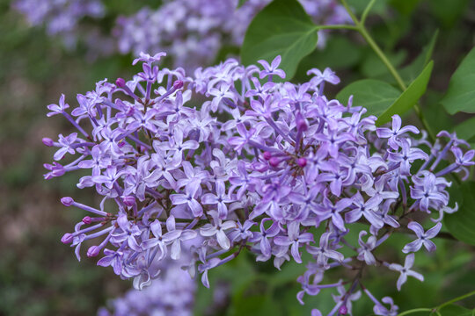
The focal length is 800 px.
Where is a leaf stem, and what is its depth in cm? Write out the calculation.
Position in the image: (336, 27)
Opposite edges: (315, 27), (357, 28)
Size in pixels = sqrt((357 - 315)**2 + (28 - 27)**2) = 42 px
Physical size ~ 2.1 cm
Depth = focal length * physical size / size in pixels = 800 * 2.1 / 42 = 40.0 cm
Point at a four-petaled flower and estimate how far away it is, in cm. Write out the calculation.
Position in the image: (422, 237)
Opposite edges: (402, 250), (441, 224)
Size in pixels = sqrt((441 - 402)**2 + (250 - 224)**2) = 47 px
Physical size ~ 1.9 cm
Depth = focal length * physical size / size in pixels = 800 * 1.9 / 47 = 32.3 cm
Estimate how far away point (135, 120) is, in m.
0.332
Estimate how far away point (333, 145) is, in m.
0.305
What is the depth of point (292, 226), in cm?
31.7
